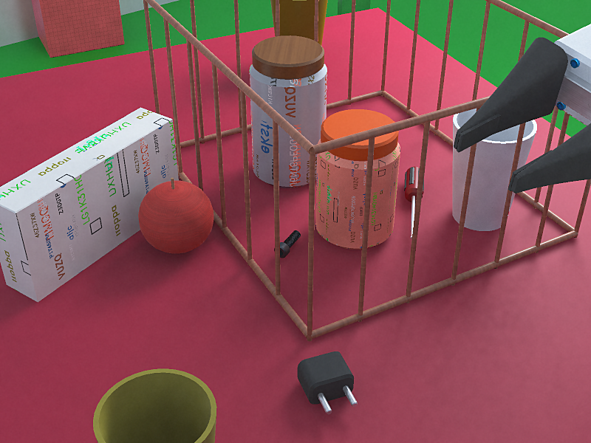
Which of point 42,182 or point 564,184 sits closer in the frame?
point 42,182

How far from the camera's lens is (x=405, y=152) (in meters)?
0.84

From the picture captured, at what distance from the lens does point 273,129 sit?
56.1cm

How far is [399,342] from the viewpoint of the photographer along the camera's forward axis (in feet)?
2.03

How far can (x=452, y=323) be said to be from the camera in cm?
63.5

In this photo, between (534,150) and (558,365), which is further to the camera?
(534,150)

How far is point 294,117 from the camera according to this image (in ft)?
2.41

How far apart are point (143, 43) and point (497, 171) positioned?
272.3 cm

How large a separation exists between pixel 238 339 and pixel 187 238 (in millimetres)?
105

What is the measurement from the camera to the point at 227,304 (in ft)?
2.14

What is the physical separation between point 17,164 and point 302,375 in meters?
0.42

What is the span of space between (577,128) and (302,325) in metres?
2.27

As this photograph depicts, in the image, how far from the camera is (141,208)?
2.242 feet

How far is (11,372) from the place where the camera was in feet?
1.94

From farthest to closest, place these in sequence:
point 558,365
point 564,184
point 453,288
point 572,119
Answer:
point 572,119
point 564,184
point 453,288
point 558,365

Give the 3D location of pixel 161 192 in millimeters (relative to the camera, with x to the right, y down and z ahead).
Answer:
(-113, -25, 678)

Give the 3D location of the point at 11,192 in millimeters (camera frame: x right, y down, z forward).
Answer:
(-219, -23, 622)
